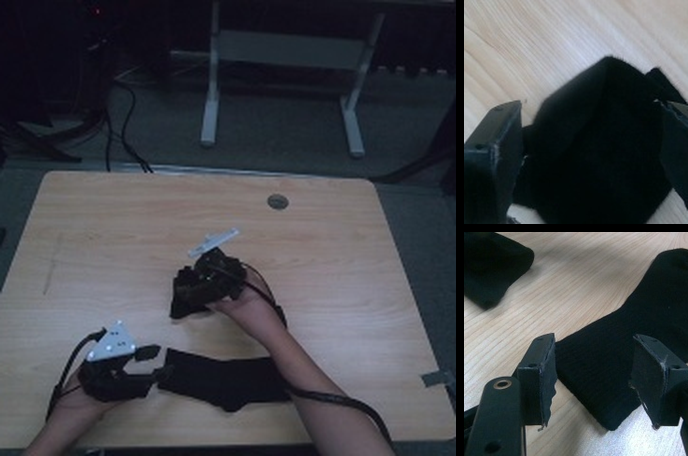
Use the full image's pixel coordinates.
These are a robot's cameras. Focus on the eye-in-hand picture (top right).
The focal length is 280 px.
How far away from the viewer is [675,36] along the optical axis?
7.14 inches

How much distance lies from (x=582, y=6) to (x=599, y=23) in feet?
0.060

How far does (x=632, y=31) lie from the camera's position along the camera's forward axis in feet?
0.602

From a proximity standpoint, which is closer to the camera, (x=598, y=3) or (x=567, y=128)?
(x=567, y=128)

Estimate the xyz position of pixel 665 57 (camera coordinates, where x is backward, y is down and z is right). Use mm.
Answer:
(-176, -34, 55)

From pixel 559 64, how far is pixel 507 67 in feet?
0.109

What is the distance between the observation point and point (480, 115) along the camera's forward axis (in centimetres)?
16.3

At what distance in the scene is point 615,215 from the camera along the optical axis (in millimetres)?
125

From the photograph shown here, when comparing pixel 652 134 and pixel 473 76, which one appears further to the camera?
pixel 473 76

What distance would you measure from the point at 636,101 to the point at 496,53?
9.4 cm

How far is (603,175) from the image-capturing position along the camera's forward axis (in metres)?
0.135

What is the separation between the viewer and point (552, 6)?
19.3 centimetres

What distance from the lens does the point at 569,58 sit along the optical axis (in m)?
0.176

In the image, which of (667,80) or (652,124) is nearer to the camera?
(652,124)

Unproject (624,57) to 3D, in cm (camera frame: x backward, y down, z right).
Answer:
(-17.6, -3.4, 3.0)

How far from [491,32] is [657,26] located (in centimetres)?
11.0

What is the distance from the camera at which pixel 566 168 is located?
0.138 meters
